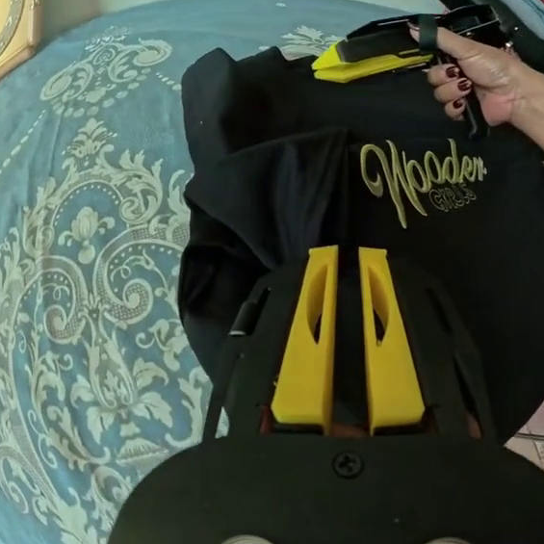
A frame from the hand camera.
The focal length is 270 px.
depth from camera for the point at (116,286)
I need it in centimeters. Round it. Spell it out. Answer: twenty-two centimetres
Which is nearer to the camera, would you say: the point at (514,156) or the point at (497,381)? Answer: the point at (497,381)
I'd like the distance from the camera to the point at (494,320). I need it in centimeters. Round it. Spell it out. Answer: twenty-one centimetres
From this vantage point, how far off is the point at (261,65) in centimeters? Round it. Spell it out. Answer: thirty-one centimetres
Which is closer to where the photo was taken from, the point at (142,400) or the point at (440,269)? Answer: the point at (142,400)
What's the spatial distance between the point at (497,381) and the point at (116,286) in centimeters? Round it. Spell it out. Answer: thirty-six centimetres
how far away is the point at (261,65) from the point at (494,320)
I need it in centimeters. Round it. Spell it out. Answer: forty-three centimetres
